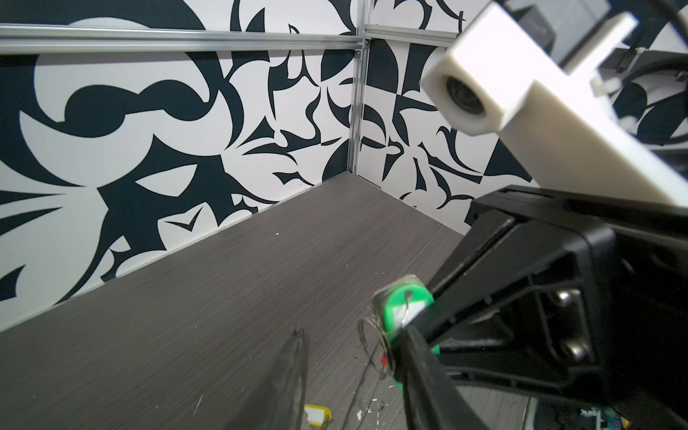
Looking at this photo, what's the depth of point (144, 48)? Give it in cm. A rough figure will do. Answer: 41 centimeters
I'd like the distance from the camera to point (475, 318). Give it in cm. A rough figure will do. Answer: 9 centimeters
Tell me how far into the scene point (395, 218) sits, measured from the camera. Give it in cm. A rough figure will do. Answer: 75 centimeters
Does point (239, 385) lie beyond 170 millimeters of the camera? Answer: yes
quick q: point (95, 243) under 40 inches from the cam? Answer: yes
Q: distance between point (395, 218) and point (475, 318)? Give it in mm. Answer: 663 millimeters
